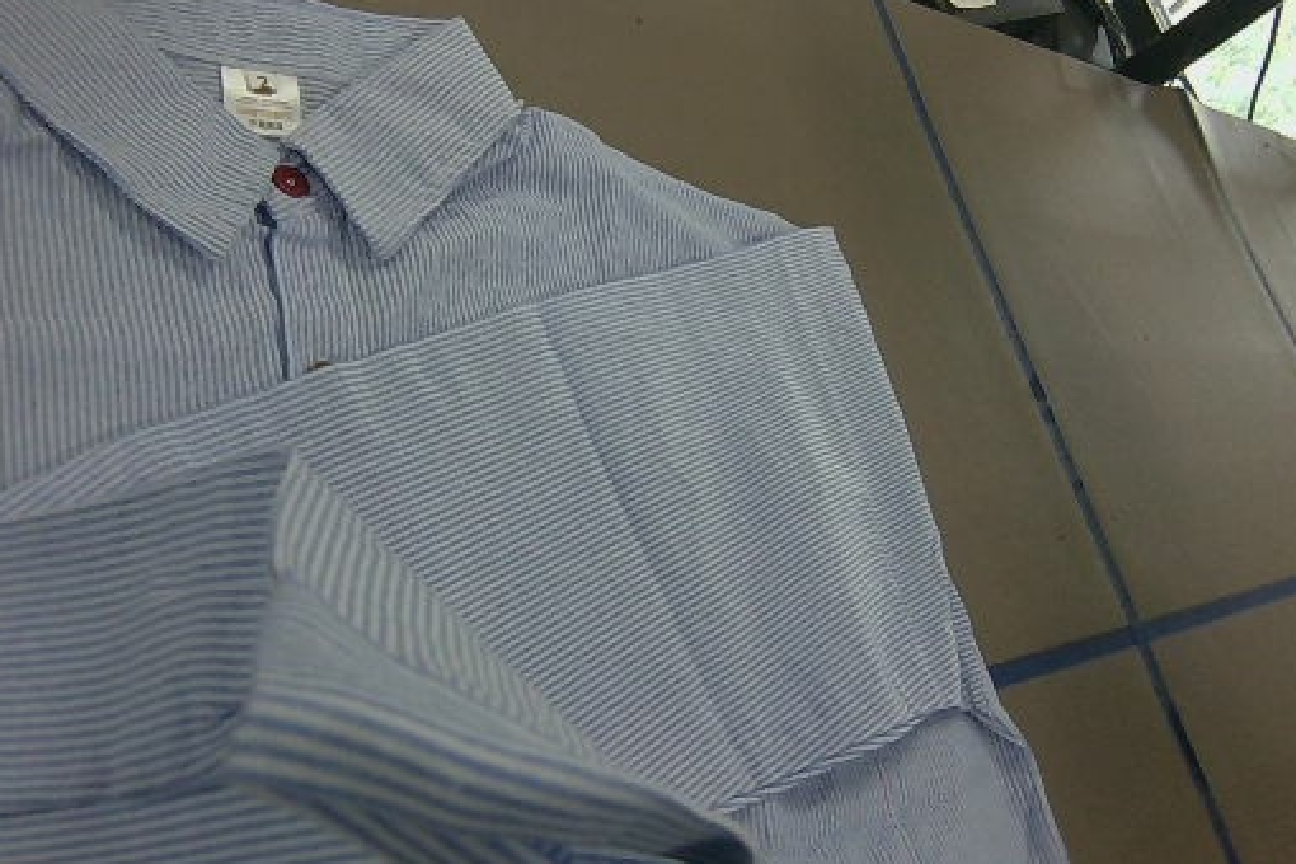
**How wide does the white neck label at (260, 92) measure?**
2.5 cm.

